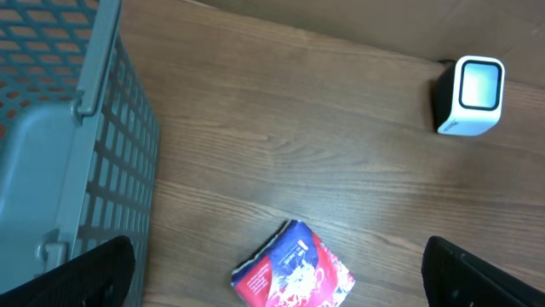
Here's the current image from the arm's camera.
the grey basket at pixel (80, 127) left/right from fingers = Left by 14.6 cm.
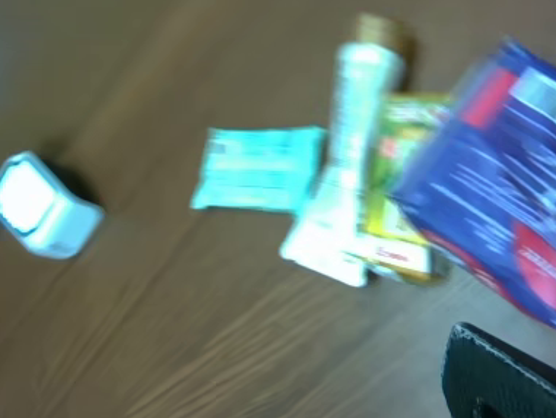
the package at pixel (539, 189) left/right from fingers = Right by 18.2 cm.
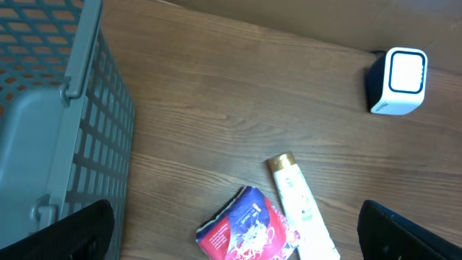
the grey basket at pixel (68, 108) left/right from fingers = Left by 14.6 cm.
